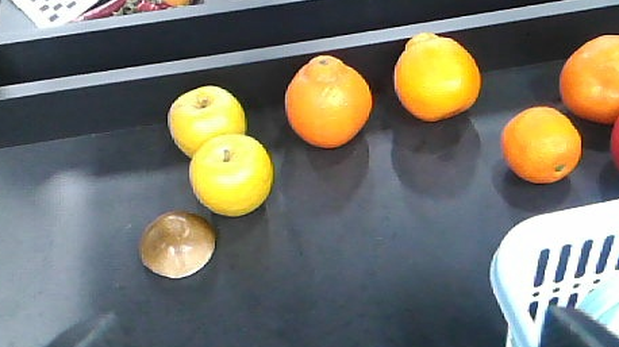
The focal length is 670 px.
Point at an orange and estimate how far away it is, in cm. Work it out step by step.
Location: (438, 80)
Endpoints: (415, 36), (454, 114)
Size in the image = sqrt((454 - 415)^2 + (114 - 36)^2) = 87 px
True size: about 9.5 cm
Distance = focal length * true size / size in the image = 670 * 9.5 / 87 = 73.2 cm
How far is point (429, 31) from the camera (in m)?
0.751
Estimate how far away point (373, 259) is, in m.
0.631
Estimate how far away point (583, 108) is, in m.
0.700
